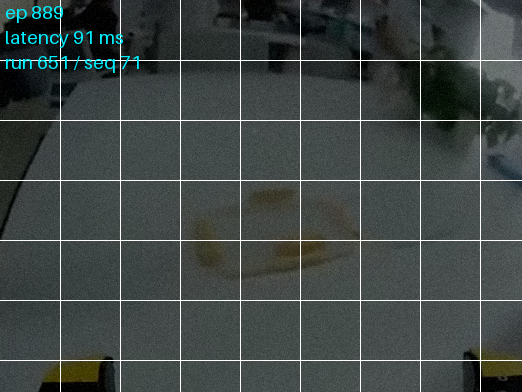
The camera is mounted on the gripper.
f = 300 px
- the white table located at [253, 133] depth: 61.4 centimetres
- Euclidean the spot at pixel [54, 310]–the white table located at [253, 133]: 48.8 centimetres
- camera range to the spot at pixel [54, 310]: 23.4 centimetres
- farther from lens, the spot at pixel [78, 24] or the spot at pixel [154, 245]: The spot at pixel [78, 24]
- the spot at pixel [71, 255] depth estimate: 29.5 centimetres
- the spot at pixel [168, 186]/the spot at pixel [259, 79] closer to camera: The spot at pixel [168, 186]
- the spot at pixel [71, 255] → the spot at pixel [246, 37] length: 104.8 centimetres
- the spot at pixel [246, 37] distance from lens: 107.2 centimetres
